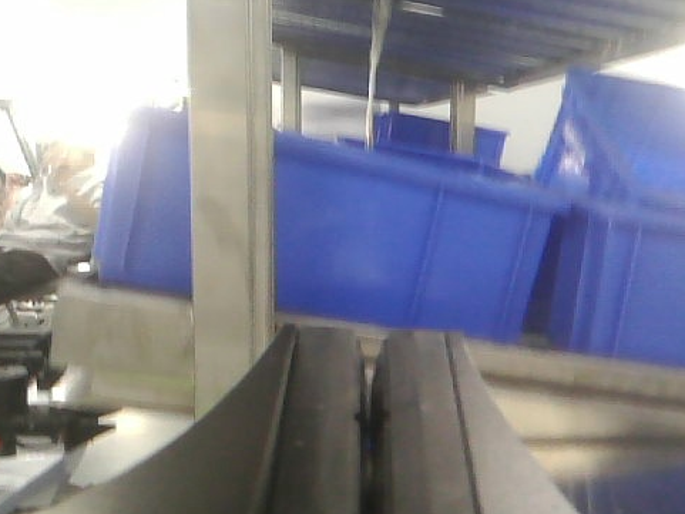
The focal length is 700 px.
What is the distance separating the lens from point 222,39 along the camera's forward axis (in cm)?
53.3

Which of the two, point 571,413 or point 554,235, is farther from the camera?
point 554,235

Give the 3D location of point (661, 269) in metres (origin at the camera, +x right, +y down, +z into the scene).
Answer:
(0.308, 0.012, 0.685)

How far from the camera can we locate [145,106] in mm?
628

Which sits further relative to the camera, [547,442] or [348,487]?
[547,442]

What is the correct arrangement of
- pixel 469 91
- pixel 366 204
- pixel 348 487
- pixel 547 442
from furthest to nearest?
1. pixel 469 91
2. pixel 366 204
3. pixel 547 442
4. pixel 348 487

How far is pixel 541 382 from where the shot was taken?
2.181 ft

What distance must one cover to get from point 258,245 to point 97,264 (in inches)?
7.39

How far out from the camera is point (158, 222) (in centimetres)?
66.0

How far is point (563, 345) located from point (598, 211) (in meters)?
0.147

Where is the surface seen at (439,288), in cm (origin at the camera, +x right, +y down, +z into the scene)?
(9.8, 3.2, 72.0)

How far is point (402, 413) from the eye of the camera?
0.297ft

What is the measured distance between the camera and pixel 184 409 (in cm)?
63.6

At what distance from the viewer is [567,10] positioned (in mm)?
937

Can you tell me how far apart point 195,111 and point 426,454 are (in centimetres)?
48.5

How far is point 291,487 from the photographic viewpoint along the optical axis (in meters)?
0.076

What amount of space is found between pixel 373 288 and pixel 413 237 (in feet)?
0.214

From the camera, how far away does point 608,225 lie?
2.210 ft

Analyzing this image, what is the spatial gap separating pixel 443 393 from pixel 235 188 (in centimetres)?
47.6

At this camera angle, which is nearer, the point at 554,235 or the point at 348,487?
the point at 348,487

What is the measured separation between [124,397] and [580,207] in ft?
1.544

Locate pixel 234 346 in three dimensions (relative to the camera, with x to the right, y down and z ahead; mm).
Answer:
(-87, 72, 575)

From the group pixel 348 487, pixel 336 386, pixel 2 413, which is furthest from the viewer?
pixel 2 413
